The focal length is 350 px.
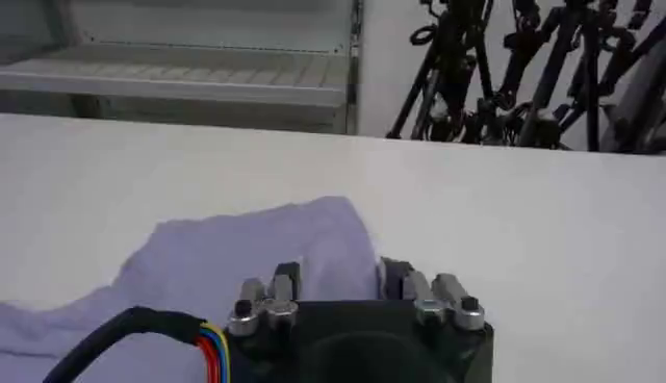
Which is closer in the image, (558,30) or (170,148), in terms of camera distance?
(170,148)

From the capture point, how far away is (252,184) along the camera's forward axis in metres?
0.318

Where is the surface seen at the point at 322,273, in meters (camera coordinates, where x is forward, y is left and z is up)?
(0.228, 0.010, -0.049)

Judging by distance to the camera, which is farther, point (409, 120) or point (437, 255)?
point (409, 120)

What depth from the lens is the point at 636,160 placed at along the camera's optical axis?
0.392 meters

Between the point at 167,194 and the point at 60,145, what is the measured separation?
0.177m

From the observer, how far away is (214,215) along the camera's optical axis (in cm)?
27.5

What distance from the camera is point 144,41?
1098 mm

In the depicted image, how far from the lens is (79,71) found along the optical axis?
2.818 feet

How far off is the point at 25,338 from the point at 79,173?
19.0 centimetres

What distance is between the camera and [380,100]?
113.2 cm

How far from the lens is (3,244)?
0.241 meters

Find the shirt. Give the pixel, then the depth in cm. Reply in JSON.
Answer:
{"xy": [229, 260], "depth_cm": 23.3}

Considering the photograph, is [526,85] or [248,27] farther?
[248,27]

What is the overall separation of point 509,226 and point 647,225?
0.402 ft

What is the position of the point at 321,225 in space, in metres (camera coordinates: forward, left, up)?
(0.267, 0.013, -0.021)

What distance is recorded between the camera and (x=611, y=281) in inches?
9.17

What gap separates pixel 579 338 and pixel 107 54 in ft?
4.085
